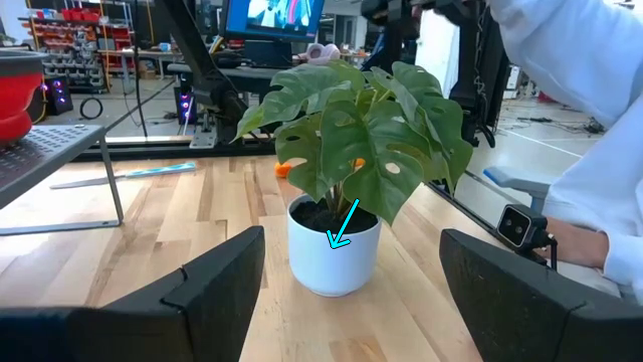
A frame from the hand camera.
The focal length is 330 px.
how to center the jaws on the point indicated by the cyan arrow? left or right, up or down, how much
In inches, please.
left: 0.1 in and down: 3.8 in
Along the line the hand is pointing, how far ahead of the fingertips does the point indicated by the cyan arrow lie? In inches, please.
6.2 in
